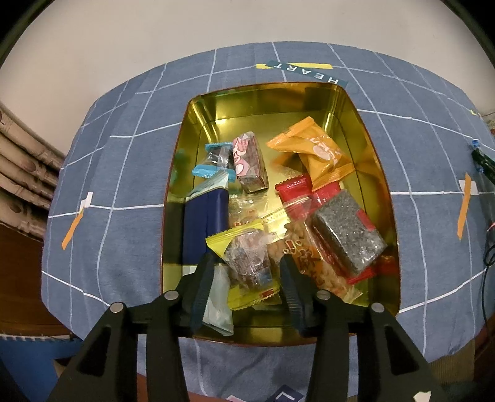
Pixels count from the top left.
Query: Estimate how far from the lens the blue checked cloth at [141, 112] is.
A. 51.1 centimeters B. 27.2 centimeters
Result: B
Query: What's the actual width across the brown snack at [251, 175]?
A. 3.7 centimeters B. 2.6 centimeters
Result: B
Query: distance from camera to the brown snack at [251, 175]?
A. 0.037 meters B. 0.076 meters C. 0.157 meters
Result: C
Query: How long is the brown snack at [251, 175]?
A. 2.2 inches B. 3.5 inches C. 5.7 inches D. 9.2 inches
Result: A
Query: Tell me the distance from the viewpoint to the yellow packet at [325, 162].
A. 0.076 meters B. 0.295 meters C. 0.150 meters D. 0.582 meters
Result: C
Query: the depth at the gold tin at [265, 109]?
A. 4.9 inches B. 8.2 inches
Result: B
